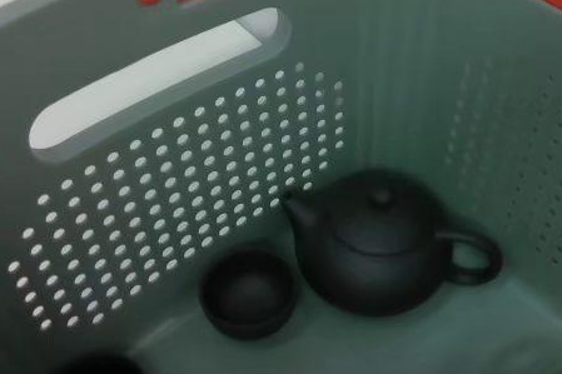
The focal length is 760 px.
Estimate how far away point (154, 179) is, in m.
0.329
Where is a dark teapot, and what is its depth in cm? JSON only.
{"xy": [373, 239], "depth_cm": 36.7}
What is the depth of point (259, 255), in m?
0.392
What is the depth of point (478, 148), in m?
0.373
